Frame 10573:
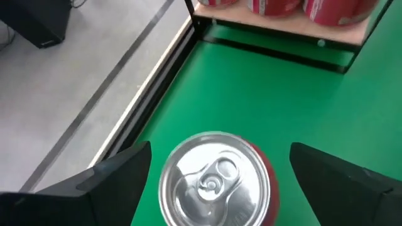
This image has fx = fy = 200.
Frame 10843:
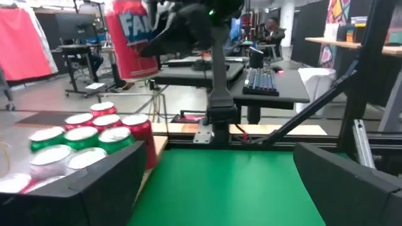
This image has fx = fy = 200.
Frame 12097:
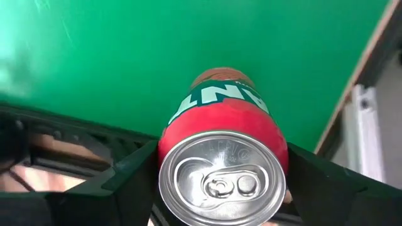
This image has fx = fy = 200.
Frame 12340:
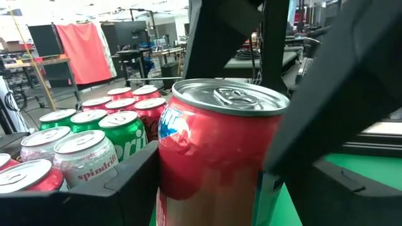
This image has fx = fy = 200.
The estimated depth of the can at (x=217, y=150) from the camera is 73 mm.
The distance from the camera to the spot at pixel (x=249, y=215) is 79 mm.
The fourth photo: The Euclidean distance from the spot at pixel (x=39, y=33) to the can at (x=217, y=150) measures 5215 mm.
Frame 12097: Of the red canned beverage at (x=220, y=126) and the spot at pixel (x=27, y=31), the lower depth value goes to the red canned beverage at (x=220, y=126).
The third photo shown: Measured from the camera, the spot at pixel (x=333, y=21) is 181 mm away.
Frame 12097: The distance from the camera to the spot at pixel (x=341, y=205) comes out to 65 mm.
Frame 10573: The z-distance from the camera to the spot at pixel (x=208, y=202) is 124 mm.
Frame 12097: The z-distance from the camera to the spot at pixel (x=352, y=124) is 195 mm.
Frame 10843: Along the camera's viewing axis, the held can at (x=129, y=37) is 301 mm out.
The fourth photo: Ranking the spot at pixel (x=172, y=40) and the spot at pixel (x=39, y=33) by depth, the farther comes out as the spot at pixel (x=172, y=40).
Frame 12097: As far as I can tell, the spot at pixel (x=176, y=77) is 211 mm from the camera.
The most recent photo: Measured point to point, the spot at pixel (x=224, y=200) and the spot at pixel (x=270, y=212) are 26 mm apart.
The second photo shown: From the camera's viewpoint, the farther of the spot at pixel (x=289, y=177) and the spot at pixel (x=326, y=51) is the spot at pixel (x=326, y=51).
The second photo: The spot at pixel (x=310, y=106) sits 557 mm from the camera.
